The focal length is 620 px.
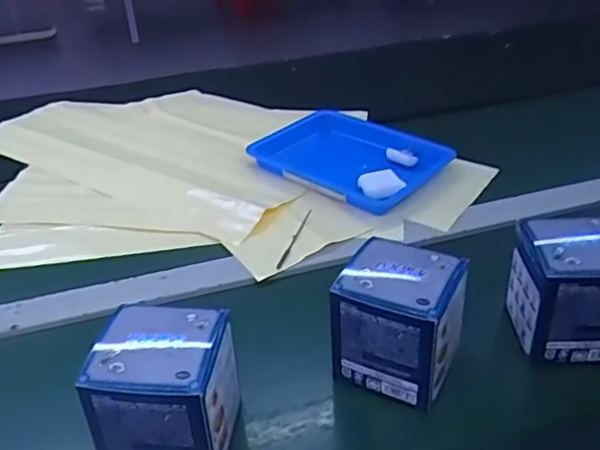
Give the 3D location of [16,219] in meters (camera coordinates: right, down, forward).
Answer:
(-0.328, -0.006, 0.712)

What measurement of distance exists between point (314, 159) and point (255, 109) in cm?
22.5

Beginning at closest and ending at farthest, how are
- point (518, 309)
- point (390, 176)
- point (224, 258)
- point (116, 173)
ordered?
point (518, 309)
point (224, 258)
point (390, 176)
point (116, 173)

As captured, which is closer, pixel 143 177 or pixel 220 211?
pixel 220 211

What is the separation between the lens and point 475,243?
0.635m

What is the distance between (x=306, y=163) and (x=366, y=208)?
0.402 feet

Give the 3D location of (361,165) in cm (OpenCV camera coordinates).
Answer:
(7.7, -7.5, 77.0)

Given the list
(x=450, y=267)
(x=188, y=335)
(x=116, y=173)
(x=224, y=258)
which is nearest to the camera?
(x=188, y=335)

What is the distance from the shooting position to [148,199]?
2.417 ft

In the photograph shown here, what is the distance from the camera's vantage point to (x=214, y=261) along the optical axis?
0.633 meters

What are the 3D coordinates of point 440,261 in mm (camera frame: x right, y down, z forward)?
(105, 27, 458)

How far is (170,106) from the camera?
0.944m

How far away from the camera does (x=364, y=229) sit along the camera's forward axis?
655 millimetres

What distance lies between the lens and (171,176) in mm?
797

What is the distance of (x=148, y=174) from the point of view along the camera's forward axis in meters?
0.787

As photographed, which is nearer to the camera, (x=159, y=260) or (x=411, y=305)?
(x=411, y=305)

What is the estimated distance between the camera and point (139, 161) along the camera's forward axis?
0.835 m

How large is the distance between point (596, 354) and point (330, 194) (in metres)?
0.328

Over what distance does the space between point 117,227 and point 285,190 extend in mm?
195

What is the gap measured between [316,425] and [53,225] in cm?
40.4

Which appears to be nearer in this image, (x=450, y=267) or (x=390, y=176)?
(x=450, y=267)

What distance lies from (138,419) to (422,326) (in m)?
0.195

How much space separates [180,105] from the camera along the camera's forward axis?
3.111ft
